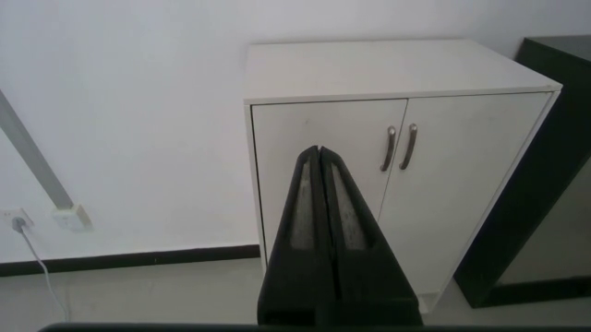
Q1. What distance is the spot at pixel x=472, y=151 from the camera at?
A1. 51.9 cm

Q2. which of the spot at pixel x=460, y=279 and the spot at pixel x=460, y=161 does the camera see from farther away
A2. the spot at pixel x=460, y=279

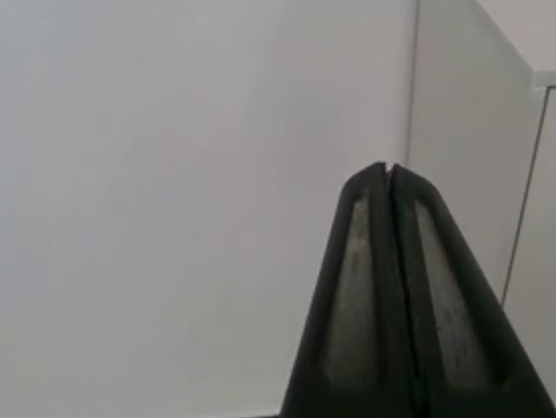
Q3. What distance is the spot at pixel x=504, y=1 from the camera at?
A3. 39.6 cm

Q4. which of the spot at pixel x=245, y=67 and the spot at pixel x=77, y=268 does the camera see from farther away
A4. the spot at pixel x=77, y=268

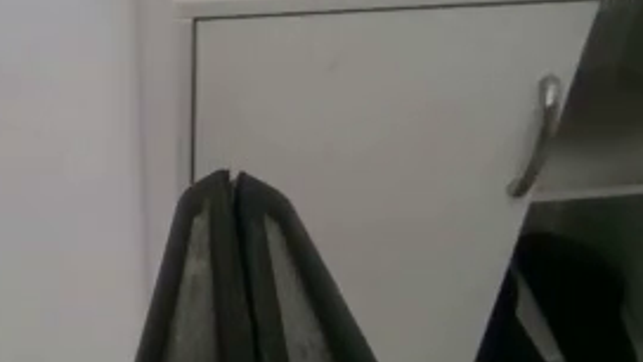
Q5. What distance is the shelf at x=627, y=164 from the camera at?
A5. 68.1 cm

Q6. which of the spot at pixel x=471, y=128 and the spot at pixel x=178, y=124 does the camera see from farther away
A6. the spot at pixel x=471, y=128

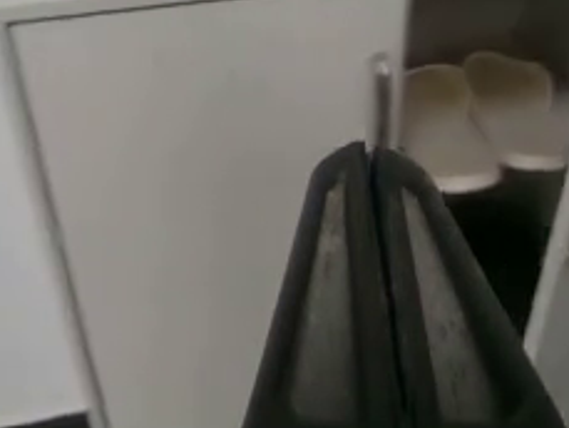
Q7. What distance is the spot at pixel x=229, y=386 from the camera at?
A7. 65.0 cm

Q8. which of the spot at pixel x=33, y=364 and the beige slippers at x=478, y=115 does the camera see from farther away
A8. the spot at pixel x=33, y=364

